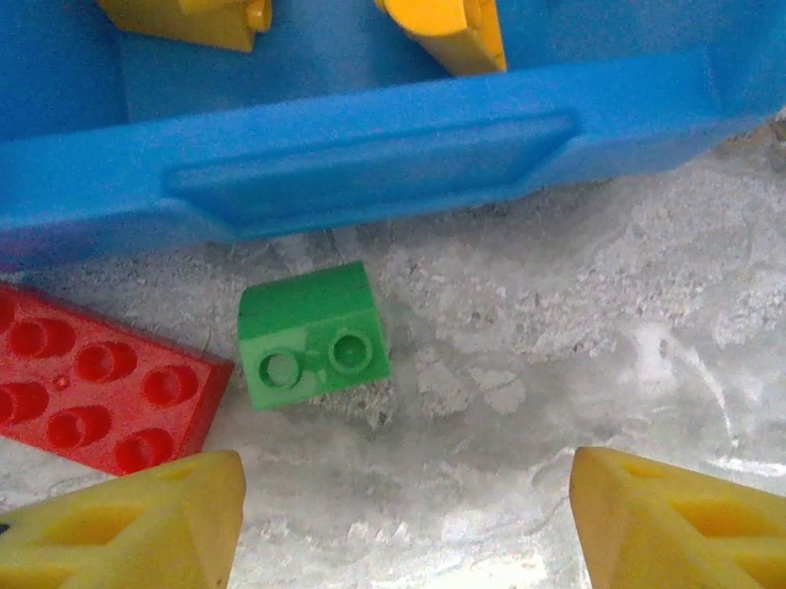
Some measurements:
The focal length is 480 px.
Q1. If the arm must stay on the far side of the wider brick at pixel (98, 393) from the small brick at pixel (312, 339), which side of the wider brick at pixel (98, 393) should it be on, right or left?
A1. left

Q2. Rotate this picture by 180°. Which side is the small brick at pixel (312, 339) on relative to the wider brick at pixel (98, 393), left or right?
A2. left

